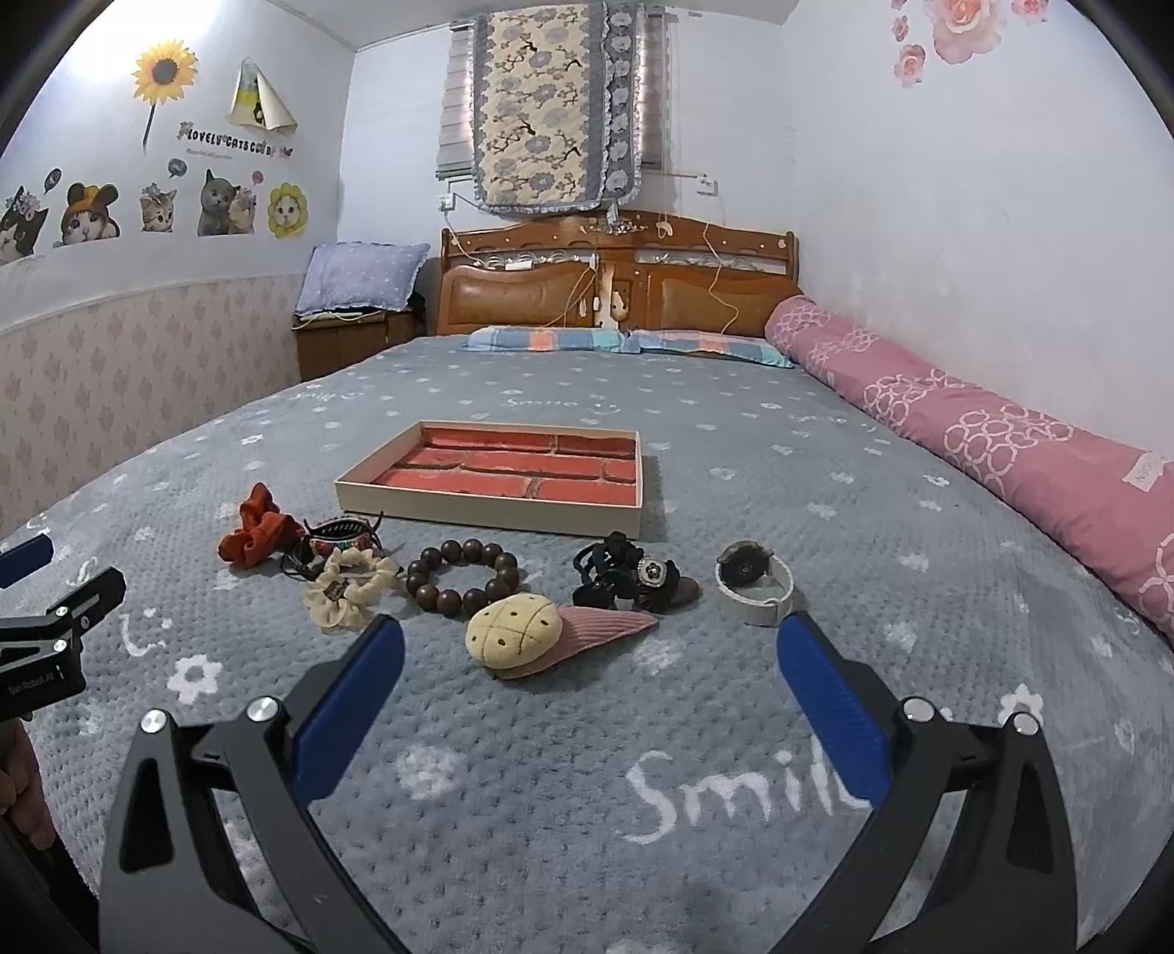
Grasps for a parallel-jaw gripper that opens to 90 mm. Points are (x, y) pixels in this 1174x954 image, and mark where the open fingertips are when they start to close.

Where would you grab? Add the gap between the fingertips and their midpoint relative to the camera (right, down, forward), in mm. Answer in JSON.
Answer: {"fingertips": [[562, 604], [578, 681]], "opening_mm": 75, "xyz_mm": [-13, 103, 282]}

